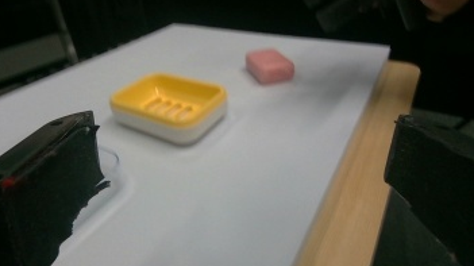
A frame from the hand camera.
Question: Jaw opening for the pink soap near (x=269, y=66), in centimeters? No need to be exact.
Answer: 7 cm

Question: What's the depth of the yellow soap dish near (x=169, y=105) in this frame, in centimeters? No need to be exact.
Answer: 38 cm

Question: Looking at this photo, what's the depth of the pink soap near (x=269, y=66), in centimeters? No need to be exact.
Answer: 43 cm

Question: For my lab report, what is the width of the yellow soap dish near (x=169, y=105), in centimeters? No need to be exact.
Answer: 14 cm

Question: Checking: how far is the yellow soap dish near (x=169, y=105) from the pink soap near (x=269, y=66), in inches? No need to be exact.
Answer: 6 in

